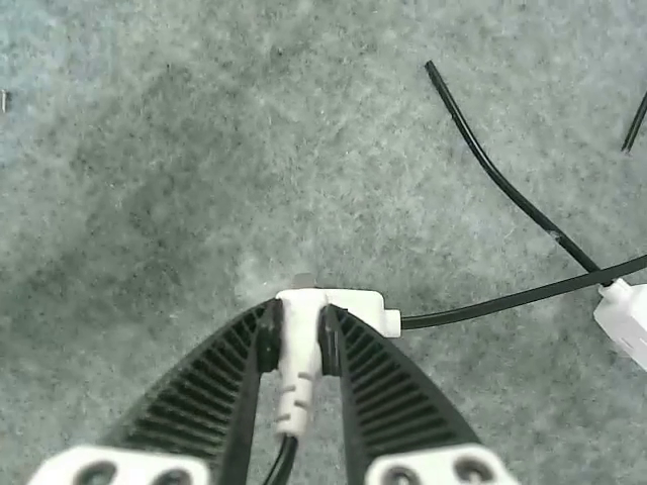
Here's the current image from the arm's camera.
Tell me the distance between the white outlet socket at (304, 345) and the white plug at (627, 318).
A: 8 centimeters
B: 15 centimeters
B
Tell me the distance between the spot at (89, 280) and the spot at (370, 333).
A: 8 centimeters
B: 25 centimeters
C: 43 centimeters
D: 15 centimeters
D
Tell me the distance between the spot at (479, 56) and the spot at (301, 123).
A: 7 centimeters
B: 10 centimeters
C: 5 centimeters
B
Tell me the distance between the spot at (51, 274) and the spot at (67, 78).
A: 9 centimeters
B: 18 centimeters
A
Roughly how much farther back than the white outlet socket at (304, 345) is the spot at (479, 56)?
A: 10 centimeters
B: 6 centimeters
A
Let me know the depth of the white plug at (627, 318).
A: 20 centimeters
B: 11 centimeters
A
